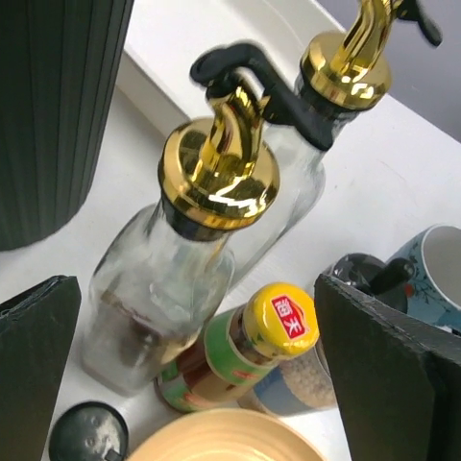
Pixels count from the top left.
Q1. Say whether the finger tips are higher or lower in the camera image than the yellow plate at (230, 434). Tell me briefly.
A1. In the camera image, the finger tips appear higher than the yellow plate at (230, 434).

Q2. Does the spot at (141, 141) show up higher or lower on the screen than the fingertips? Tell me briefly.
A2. In the picture, the spot at (141, 141) appears higher than the fingertips.

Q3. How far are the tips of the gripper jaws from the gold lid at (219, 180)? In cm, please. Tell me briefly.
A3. 4.9 cm, roughly.

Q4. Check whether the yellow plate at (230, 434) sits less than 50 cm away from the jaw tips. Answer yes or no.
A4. yes

